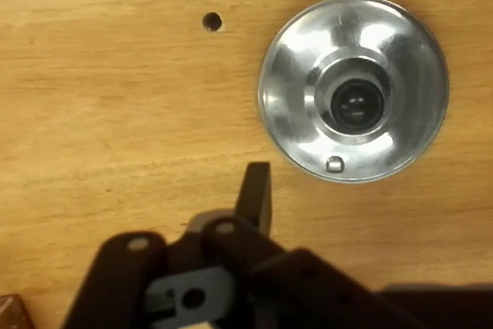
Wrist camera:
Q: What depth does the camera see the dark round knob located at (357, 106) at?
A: Approximately 8.8 inches.
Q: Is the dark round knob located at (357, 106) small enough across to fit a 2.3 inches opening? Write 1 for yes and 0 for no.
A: 1
